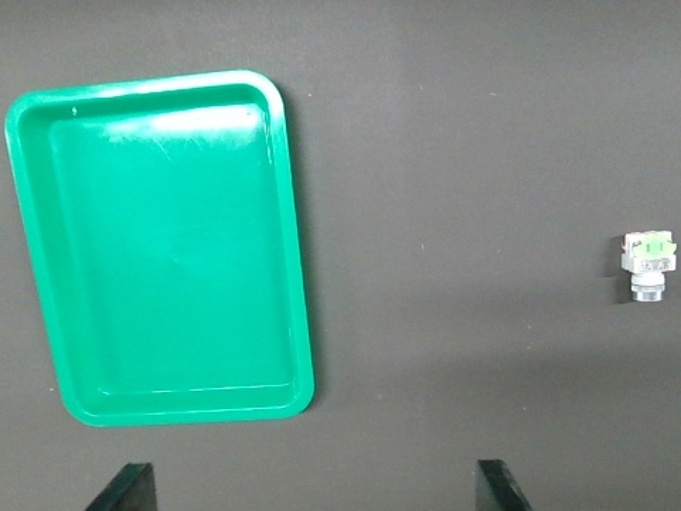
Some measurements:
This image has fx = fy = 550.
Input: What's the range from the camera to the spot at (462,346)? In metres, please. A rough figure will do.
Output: 0.54 metres
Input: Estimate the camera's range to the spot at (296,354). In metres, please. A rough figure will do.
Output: 0.53 metres
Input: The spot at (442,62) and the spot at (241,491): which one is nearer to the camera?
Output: The spot at (442,62)
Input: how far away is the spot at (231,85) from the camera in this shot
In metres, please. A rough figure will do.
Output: 0.50 metres
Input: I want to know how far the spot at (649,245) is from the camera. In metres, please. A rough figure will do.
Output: 0.48 metres
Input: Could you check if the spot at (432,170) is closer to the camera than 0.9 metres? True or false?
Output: True
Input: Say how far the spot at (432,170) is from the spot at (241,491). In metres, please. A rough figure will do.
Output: 0.40 metres
